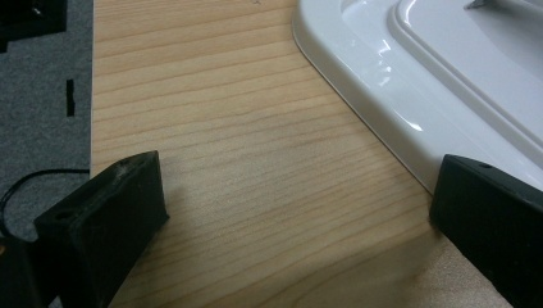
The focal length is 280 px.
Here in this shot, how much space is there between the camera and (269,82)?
123mm

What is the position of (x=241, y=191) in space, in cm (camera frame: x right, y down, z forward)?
(-1.1, 1.4, 10.3)

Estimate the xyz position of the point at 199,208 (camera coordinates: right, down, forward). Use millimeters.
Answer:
(-26, 20, 100)

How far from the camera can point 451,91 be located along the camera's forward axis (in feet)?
0.389

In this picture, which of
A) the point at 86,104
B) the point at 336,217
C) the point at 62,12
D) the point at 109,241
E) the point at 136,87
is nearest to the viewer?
the point at 109,241

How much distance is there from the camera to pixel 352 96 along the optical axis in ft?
0.373

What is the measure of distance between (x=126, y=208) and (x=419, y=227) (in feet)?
0.307

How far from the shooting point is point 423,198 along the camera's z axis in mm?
102

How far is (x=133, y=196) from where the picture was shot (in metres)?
0.073

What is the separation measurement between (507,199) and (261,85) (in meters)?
0.092

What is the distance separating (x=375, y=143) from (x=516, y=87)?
6.7 cm

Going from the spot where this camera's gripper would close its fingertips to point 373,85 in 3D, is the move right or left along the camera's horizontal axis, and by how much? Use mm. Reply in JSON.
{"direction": "right", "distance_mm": 30}

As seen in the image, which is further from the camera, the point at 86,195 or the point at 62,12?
the point at 62,12

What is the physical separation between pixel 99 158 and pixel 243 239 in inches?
2.55

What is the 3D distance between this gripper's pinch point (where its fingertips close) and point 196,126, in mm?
44

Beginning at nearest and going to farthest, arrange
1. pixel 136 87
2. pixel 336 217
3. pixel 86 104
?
pixel 336 217 → pixel 136 87 → pixel 86 104

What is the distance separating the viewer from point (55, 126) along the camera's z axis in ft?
2.583

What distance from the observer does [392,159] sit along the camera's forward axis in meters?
0.108

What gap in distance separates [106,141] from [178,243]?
0.051 metres

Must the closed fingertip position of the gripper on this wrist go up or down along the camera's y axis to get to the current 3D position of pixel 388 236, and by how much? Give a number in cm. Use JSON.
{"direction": "down", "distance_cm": 2.1}

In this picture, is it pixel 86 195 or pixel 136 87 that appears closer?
pixel 86 195

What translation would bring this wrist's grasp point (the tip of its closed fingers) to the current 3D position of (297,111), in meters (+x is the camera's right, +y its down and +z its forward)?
(0.001, -0.026, 0.003)

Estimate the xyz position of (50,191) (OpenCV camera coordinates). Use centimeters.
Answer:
(-57.2, 9.7, 71.3)

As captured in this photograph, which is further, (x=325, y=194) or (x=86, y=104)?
(x=86, y=104)

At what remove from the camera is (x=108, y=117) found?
11.5 centimetres

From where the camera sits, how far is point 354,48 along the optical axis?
11.4 cm

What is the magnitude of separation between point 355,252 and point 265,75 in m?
0.081
